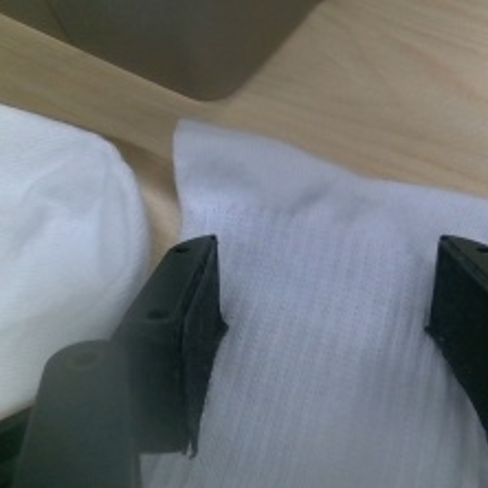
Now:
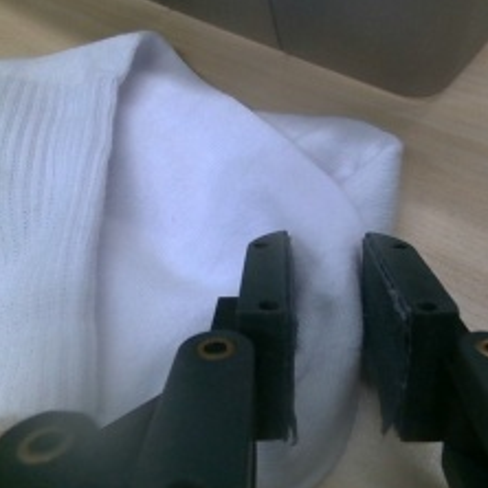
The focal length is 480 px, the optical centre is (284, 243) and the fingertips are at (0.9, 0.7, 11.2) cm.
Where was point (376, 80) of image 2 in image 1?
[168, 83]
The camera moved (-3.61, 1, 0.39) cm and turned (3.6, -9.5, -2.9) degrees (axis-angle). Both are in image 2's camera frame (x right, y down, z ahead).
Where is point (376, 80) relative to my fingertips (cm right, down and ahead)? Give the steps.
Match in image 1: (168, 83)
Lens distortion: small
With the camera's turn undone = (168, 83) rotated by (-3.6, 9.5, 2.9) degrees = (258, 116)
Parallax in x = 258 - 376 = -118 px
Pixels from centre = 258 - 284 = -26 px
Depth = (focal length * move right - pixels from centre * move ahead) / parallax = (480 * (-3.61) - (-26) * 0.39) / (-118) = (-1732.8 - (-10.14)) / (-118) = -1722.66 / (-118) = 14.6 cm
Right of the camera = (x - centre x) * depth / focal length = (376 - 284) * 14.6 / 480 = 2.8 cm
Down from the camera = (y - centre y) * depth / focal length = (80 - 243) * 14.6 / 480 = -5.0 cm
From the fingertips = (right, down, depth) - fingertips = (2.8, -5.0, 14.6) - (0.9, 0.7, 11.2) = (1.9, -5.7, 3.4) cm
If I closed now, would that point be between the fingertips? no
